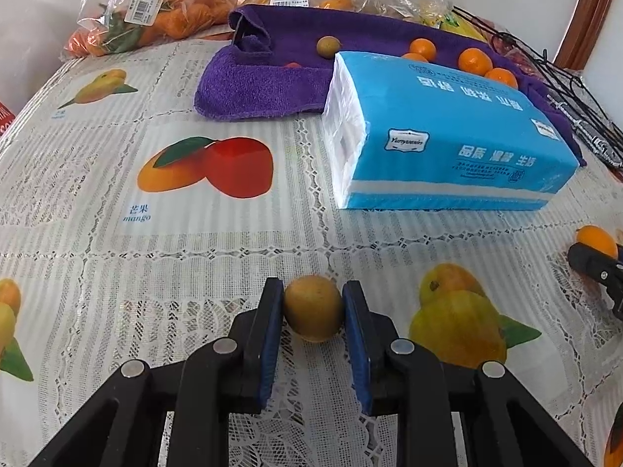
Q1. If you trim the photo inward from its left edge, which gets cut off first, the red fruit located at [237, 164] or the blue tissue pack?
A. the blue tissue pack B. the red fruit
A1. B

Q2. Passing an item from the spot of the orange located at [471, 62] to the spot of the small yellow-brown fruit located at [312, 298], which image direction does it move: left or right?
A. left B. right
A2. A

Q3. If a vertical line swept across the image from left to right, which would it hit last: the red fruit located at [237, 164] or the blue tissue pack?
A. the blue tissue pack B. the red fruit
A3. A

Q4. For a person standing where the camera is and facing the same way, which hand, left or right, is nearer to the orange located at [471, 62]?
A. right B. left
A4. A

